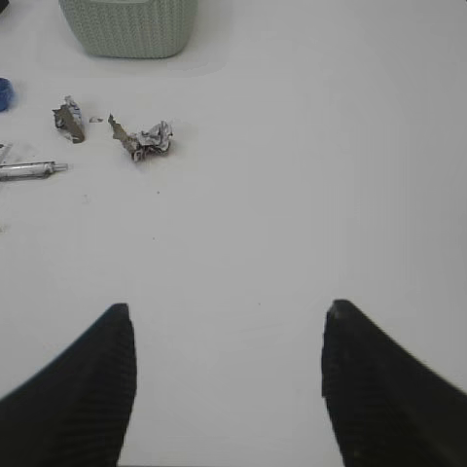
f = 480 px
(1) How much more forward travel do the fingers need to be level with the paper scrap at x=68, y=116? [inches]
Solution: around 14.6 in
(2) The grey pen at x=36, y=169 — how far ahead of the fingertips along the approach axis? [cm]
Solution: around 32.4 cm
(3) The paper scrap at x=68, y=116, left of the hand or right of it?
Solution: left
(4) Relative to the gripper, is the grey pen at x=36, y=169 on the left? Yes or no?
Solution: yes
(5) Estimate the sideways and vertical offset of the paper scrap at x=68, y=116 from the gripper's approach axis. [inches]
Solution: left: 5.8 in, down: 1.3 in
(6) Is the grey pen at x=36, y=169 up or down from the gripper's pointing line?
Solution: down
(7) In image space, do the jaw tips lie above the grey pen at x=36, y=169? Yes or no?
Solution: no
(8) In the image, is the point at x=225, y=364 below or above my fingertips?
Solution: below
